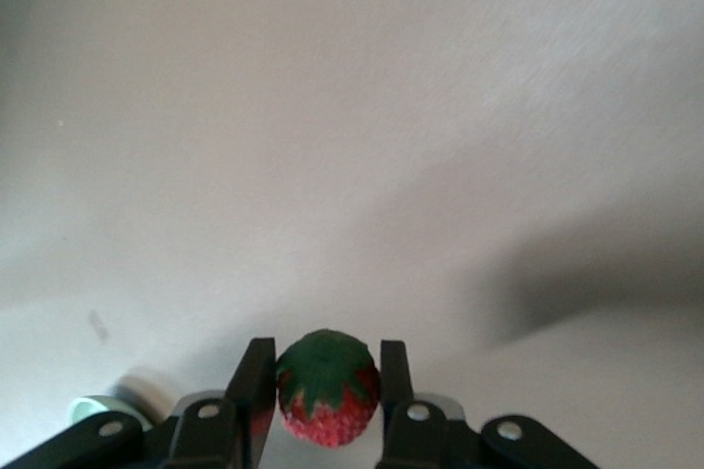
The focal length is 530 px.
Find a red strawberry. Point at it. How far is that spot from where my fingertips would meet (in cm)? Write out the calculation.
Where the fingertips would meet: pixel (329, 371), depth ~ 16.4 cm
Red strawberry: pixel (328, 375), depth ~ 14.2 cm
Forward = object depth - fingertip depth = 14.2 - 16.4 = -2.2 cm
Right of the fingertips ~ 0.1 cm
Down from the fingertips ~ -0.7 cm
Total distance = sqrt(forward**2 + right**2 + down**2) = sqrt((-2.2)**2 + 0.1**2 + (-0.7)**2) = 2.3 cm
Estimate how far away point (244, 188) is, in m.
0.295
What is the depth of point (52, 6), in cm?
38.0
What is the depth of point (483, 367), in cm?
22.7
